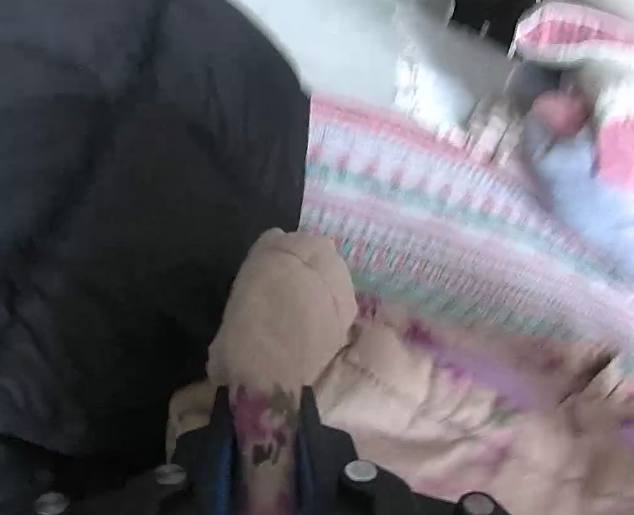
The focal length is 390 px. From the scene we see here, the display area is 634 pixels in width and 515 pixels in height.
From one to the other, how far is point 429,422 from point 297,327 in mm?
119

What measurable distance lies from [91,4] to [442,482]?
1.094 feet

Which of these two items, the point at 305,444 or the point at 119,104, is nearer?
the point at 305,444

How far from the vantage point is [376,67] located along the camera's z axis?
56.3 cm

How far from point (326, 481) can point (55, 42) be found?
22.5 cm

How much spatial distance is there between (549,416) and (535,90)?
1.314 ft

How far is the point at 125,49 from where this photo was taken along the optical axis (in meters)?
0.180

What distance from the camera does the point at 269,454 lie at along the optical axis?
3.49 inches

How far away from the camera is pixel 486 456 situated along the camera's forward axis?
0.639 ft

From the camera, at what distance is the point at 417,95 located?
52.6 cm

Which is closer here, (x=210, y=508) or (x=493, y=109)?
(x=210, y=508)

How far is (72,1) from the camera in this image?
156 millimetres

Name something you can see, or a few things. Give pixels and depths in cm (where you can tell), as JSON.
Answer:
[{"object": "floral garment", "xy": [501, 460], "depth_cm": 19.7}, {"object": "bed", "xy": [438, 218]}]

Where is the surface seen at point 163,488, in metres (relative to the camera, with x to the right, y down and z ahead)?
(-0.030, 0.046, 0.063)

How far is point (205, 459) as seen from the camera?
0.253ft

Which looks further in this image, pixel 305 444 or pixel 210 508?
pixel 305 444

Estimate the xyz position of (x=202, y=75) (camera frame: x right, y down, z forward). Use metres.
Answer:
(-0.066, -0.114, 0.214)

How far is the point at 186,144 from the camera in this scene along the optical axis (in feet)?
0.643
